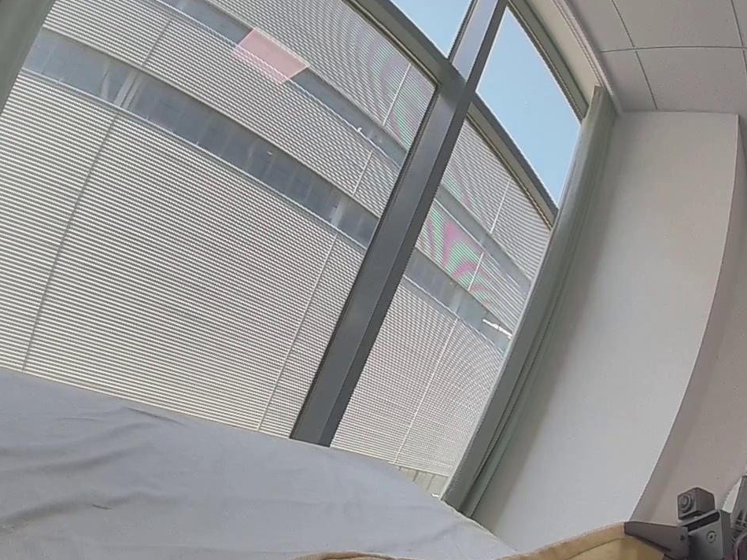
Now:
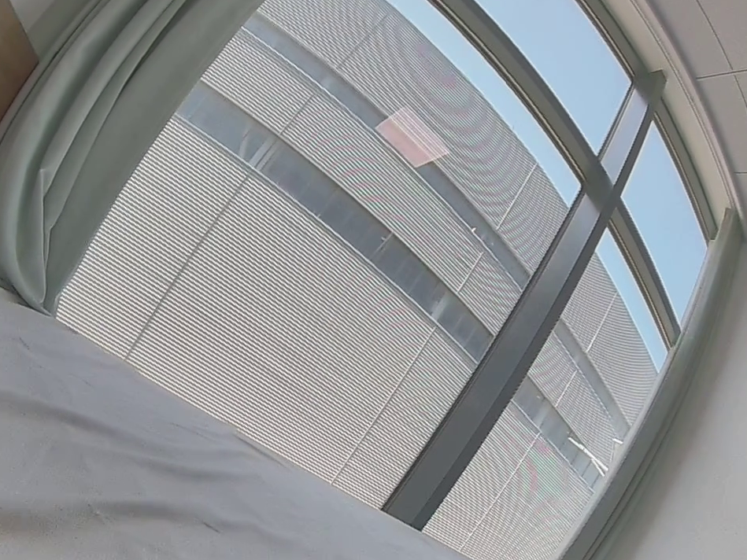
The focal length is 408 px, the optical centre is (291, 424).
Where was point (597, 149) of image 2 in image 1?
[447, 51]
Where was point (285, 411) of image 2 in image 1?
[176, 369]
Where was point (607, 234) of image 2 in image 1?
[466, 127]
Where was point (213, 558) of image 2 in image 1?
[103, 531]
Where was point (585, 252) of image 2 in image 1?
[445, 146]
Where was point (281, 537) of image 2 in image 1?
[168, 495]
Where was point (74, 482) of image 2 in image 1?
out of view
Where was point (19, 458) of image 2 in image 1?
out of view
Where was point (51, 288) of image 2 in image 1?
out of view
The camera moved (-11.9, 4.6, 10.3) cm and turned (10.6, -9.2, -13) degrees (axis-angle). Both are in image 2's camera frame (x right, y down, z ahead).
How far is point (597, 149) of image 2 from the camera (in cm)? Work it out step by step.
In image 1: (447, 51)
Lens distortion: too large to triangulate
Estimated depth ≈ 132.9 cm
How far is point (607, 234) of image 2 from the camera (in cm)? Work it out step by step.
In image 1: (466, 127)
Lens distortion: too large to triangulate
Estimated depth ≈ 144.7 cm
